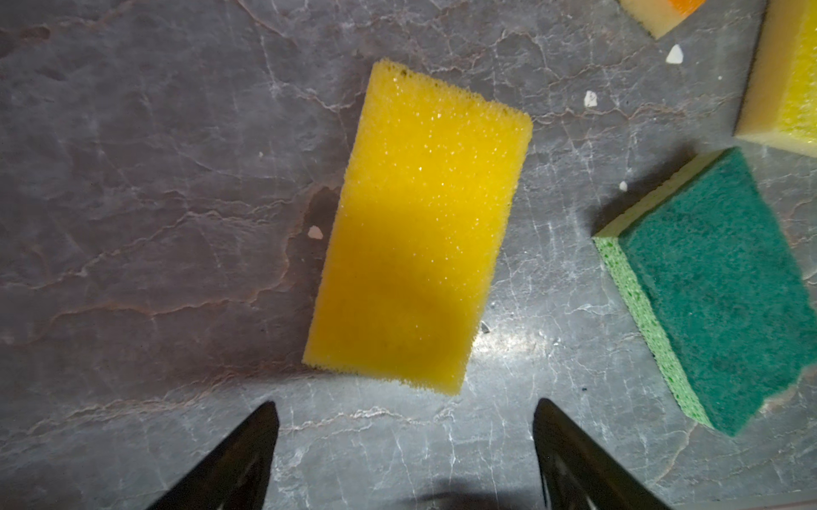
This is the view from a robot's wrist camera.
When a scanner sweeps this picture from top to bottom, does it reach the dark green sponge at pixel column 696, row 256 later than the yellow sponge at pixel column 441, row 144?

Yes

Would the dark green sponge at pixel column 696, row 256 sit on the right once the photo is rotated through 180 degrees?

No

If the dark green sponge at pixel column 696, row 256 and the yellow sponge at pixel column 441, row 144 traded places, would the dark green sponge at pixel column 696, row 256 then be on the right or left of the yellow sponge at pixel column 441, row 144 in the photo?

Left

